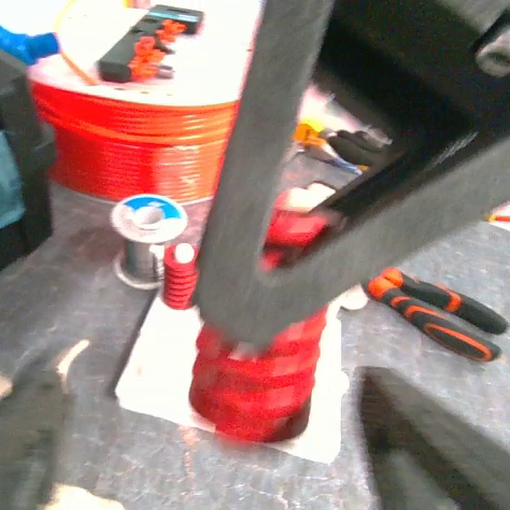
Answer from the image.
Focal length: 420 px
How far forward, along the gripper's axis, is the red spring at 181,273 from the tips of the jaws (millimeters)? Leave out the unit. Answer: 224
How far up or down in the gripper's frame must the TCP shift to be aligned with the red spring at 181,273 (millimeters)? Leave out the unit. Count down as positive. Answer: 79
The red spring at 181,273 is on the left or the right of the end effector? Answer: left
